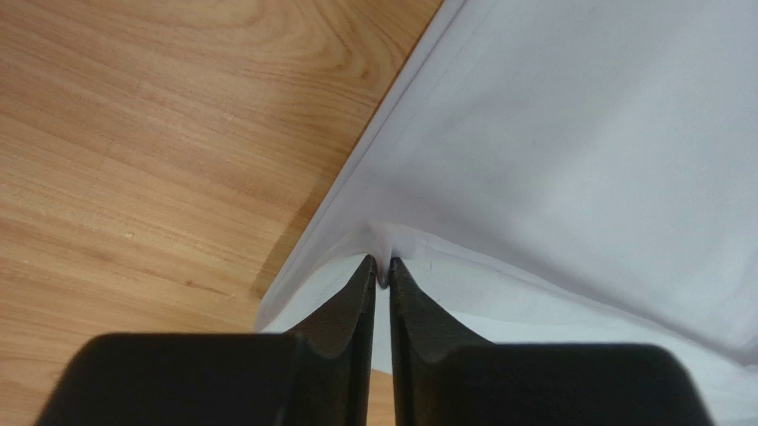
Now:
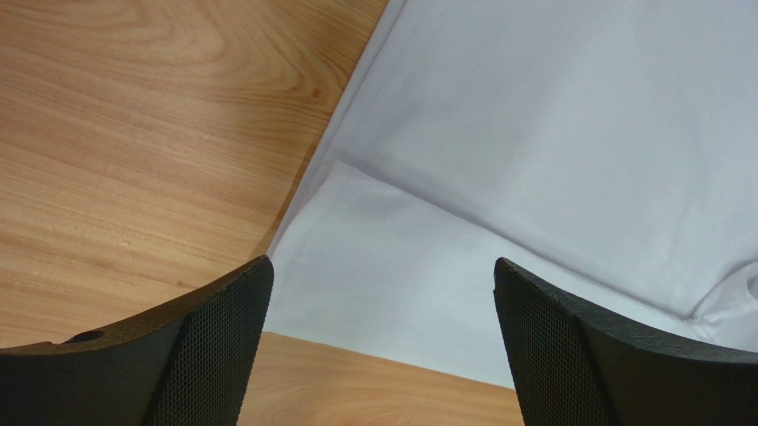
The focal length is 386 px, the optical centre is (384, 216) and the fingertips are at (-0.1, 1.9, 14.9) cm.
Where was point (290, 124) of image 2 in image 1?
[329, 110]
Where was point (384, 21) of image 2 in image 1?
out of view
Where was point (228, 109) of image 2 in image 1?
[258, 87]
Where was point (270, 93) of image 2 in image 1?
[310, 70]
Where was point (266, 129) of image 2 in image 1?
[301, 114]
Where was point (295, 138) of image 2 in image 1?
[333, 127]
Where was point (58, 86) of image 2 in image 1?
[55, 43]
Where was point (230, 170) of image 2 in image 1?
[254, 159]
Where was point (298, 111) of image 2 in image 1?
[341, 95]
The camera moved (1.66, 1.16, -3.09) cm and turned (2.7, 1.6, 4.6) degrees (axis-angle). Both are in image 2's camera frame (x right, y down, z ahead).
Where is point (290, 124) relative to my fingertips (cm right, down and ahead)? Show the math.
Same point in image 1: (329, 110)
Lens distortion: small
Corrected for the turn = (329, 110) rotated by (-2.7, -1.6, -4.6) degrees = (311, 134)
Disparity in x = 311 − 290 = 21 px
Pixels from centre = 311 − 384 = -73 px
Depth = (focal length × move right − pixels from centre × move ahead) / disparity = (386 × 1.66 − (-73) × (-3.09)) / 21 = (640.76 − 225.57) / 21 = 415.19 / 21 = 19.8 cm
Right of the camera = (x − centre x) × depth / focal length = (290 − 384) × 19.8 / 386 = -4.8 cm
Down from the camera = (y − centre y) × depth / focal length = (124 − 216) × 19.8 / 386 = -4.7 cm
From the fingertips = (right, down, depth) − fingertips = (-4.8, -4.7, 19.8) − (-0.1, 1.9, 14.9) = (-4.7, -6.6, 4.9) cm
Between the fingers? no
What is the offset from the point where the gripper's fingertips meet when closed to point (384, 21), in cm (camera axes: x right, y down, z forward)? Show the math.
Same point in image 1: out of view, so can't triangulate
Depth by eye ≈ 18.2 cm
Right of the camera = (x − centre x) × depth / focal length = (384 − 384) × 18.2 / 386 = 0.0 cm
Down from the camera = (y − centre y) × depth / focal length = (21 − 216) × 18.2 / 386 = -9.2 cm
From the fingertips = (right, down, depth) − fingertips = (0.0, -9.2, 18.2) − (-0.1, 1.9, 14.9) = (0.1, -11.1, 3.3) cm
Between the fingers? no
